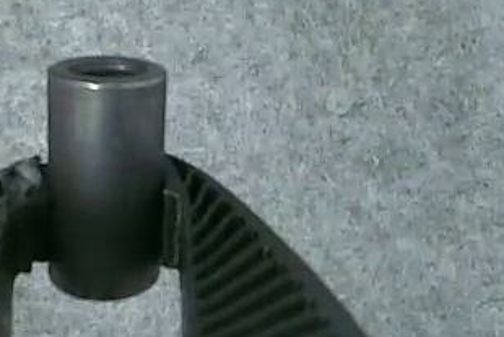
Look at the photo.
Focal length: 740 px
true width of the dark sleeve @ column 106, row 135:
0.020 m
